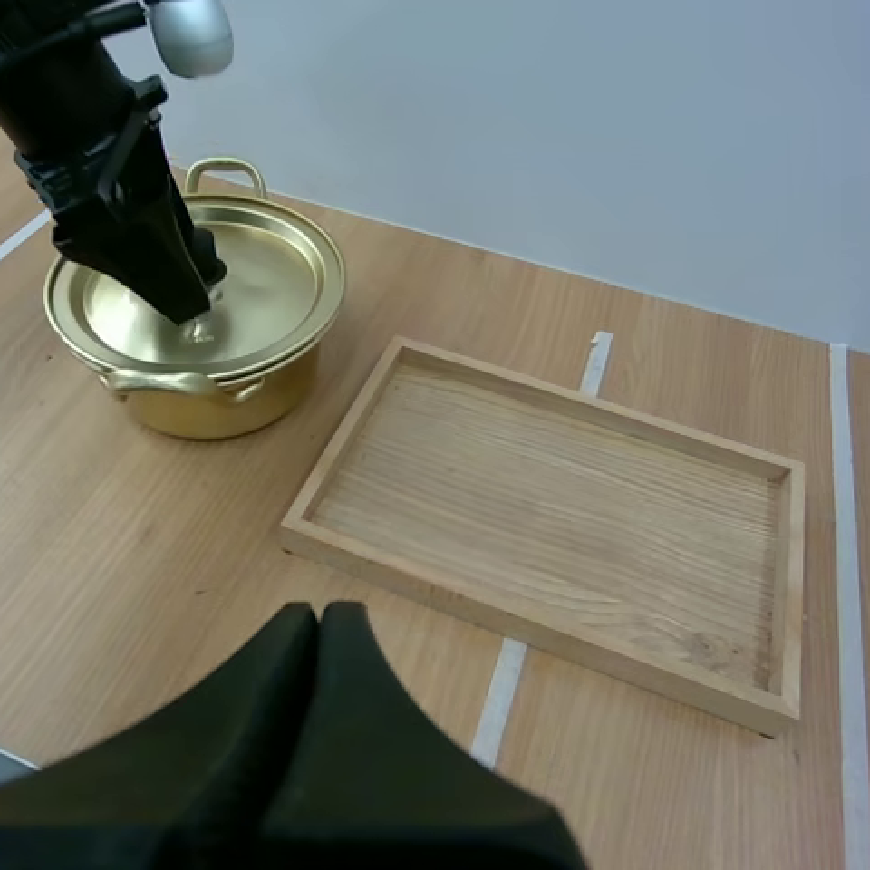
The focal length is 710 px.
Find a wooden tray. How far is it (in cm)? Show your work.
Pixel: (628, 542)
Opposite edges: (338, 429), (800, 605)
Size in pixels = sqrt((800 - 338)**2 + (605 - 429)**2) = 494 px
Real size ~ 25.9 cm
Depth = focal length * real size / size in pixels = 710 * 25.9 / 494 = 37.2 cm
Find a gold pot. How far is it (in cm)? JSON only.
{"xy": [218, 376], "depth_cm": 35.8}
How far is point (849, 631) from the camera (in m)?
0.37
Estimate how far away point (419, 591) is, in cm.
35.9
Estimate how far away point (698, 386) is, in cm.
47.8
